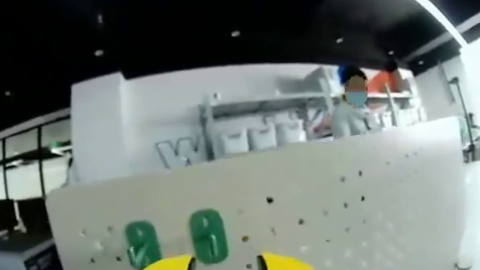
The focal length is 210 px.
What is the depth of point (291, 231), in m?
0.166
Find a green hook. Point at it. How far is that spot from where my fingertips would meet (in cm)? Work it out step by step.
Where the fingertips would meet: pixel (218, 238), depth ≈ 12.4 cm
Green hook: pixel (209, 235), depth ≈ 15.5 cm
Forward = object depth - fingertip depth = 15.5 - 12.4 = 3.1 cm
Right of the fingertips ≈ -0.8 cm
Down from the fingertips ≈ 1.0 cm
Distance = sqrt(forward^2 + right^2 + down^2) = sqrt(3.1^2 + (-0.8)^2 + 1.0^2) = 3.4 cm
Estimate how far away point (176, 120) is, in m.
2.623
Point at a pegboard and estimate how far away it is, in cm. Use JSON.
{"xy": [351, 213], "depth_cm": 17.7}
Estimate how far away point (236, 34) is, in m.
2.186
